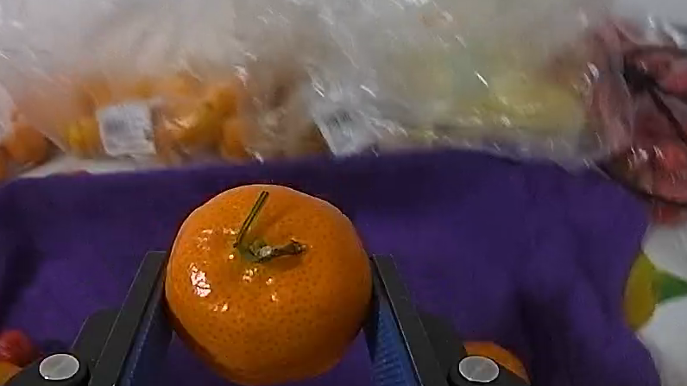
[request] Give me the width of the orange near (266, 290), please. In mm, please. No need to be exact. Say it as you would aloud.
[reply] forty-one millimetres
